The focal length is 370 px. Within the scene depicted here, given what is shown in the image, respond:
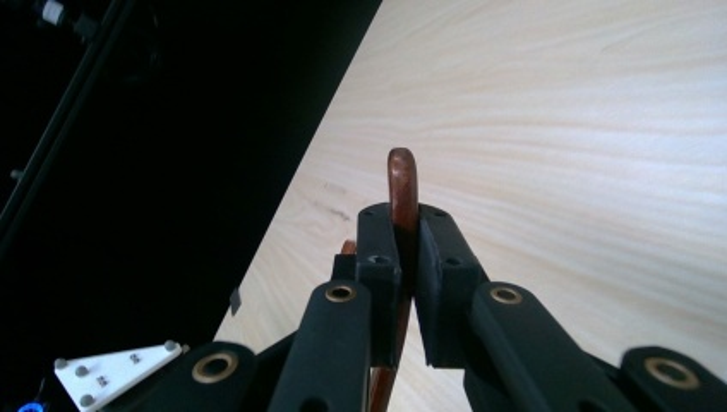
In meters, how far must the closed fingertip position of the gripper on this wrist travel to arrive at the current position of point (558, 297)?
0.117

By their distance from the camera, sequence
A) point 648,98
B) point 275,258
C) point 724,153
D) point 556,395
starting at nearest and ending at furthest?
1. point 556,395
2. point 724,153
3. point 648,98
4. point 275,258

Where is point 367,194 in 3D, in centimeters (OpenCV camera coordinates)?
(0.5, -1.1, 36.3)

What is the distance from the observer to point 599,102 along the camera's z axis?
20.6 centimetres

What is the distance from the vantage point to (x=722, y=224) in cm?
14.3

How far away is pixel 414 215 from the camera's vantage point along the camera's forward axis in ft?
0.315

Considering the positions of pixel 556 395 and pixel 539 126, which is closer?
pixel 556 395

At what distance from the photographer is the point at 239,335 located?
0.472 meters

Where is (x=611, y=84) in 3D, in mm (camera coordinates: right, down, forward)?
(137, -67, 205)

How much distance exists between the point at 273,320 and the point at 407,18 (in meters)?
0.393

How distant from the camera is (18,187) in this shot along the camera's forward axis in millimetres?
825

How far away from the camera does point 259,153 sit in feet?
3.492

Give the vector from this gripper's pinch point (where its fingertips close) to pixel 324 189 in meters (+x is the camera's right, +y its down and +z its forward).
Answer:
(-0.054, -0.026, 0.334)

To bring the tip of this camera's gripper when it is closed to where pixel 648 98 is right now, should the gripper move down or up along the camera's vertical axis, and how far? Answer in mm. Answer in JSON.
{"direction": "up", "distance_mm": 60}

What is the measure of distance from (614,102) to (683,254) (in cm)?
9.0

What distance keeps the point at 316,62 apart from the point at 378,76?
0.710 m

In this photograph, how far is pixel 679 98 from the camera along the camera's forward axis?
17.4 cm

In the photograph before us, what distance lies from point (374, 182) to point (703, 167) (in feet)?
0.806

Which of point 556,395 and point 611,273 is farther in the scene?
point 611,273

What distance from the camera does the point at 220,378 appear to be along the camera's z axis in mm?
51

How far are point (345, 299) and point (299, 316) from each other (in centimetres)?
32.3

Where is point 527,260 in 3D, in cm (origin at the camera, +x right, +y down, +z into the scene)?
(8.9, 3.0, 20.2)

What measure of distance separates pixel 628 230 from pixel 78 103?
3.482 ft

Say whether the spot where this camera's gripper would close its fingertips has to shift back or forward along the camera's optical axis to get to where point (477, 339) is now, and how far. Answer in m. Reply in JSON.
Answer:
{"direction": "back", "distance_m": 0.045}

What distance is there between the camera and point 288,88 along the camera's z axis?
1075 mm

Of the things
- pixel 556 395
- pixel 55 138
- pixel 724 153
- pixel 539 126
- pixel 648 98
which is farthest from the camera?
pixel 55 138

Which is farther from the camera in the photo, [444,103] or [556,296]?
[444,103]
